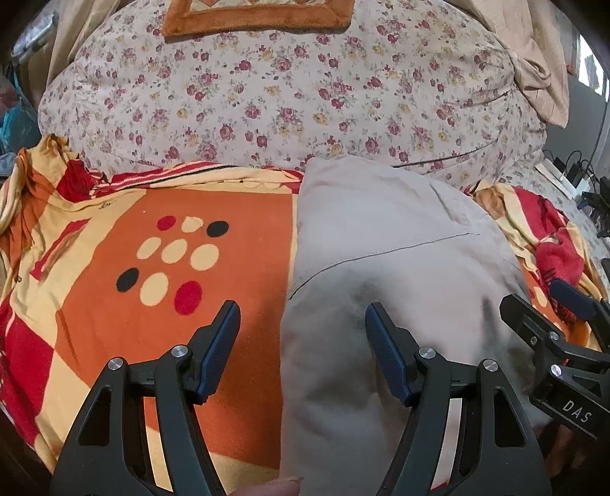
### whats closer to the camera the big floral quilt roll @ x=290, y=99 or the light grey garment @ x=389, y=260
The light grey garment

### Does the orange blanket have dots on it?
Yes, it has a cluster of coloured dots.

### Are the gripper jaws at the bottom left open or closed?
Open

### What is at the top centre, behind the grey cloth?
A large floral-patterned fabric bundle

